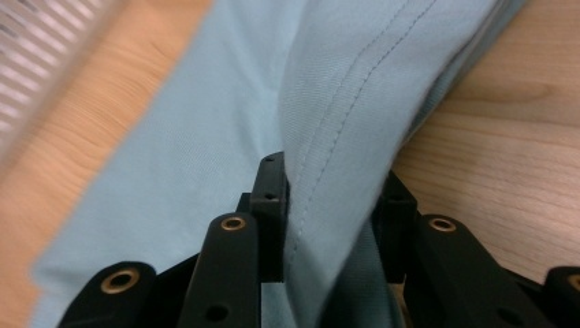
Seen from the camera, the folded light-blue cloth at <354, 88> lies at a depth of 7.6 cm.
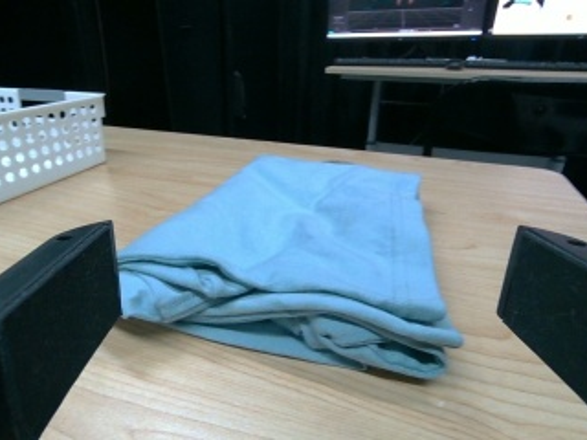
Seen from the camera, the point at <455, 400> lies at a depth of 17.9 cm.
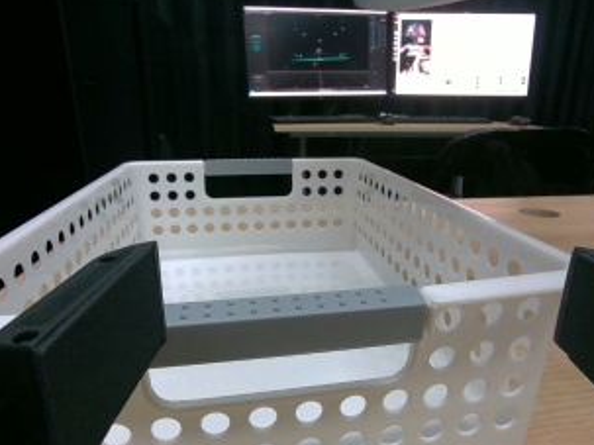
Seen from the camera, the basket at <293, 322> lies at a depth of 11.8 cm.
